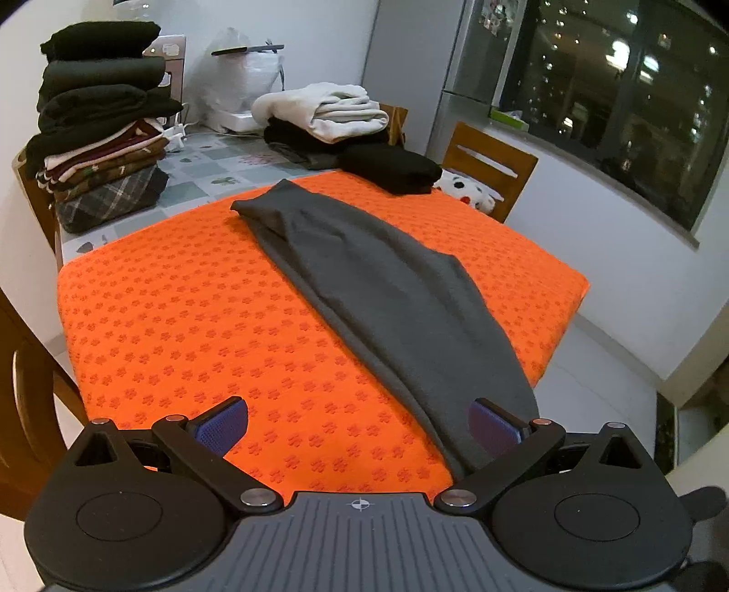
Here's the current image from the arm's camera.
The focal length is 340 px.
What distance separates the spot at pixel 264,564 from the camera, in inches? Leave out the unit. 1.7
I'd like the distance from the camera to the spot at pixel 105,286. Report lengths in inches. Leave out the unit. 13.1
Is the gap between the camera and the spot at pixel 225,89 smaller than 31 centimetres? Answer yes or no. no
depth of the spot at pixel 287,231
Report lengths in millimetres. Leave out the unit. 422
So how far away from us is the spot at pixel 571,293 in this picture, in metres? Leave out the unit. 0.529
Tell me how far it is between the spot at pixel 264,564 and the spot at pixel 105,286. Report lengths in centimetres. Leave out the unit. 42.2
